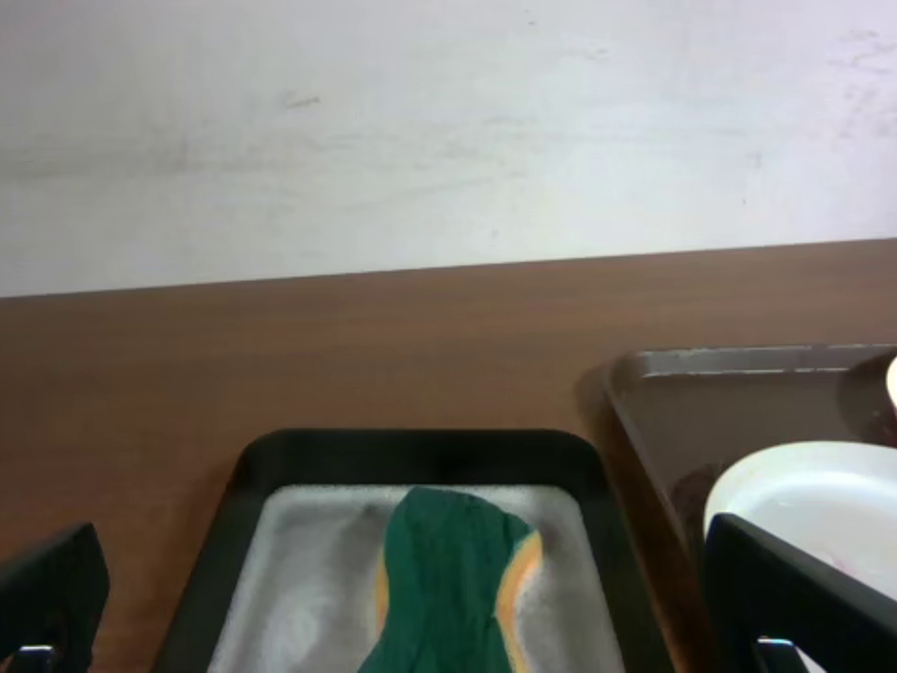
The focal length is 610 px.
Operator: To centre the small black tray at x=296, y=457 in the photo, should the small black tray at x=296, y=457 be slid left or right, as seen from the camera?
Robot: right
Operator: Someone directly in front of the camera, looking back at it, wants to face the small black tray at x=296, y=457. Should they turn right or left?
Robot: right
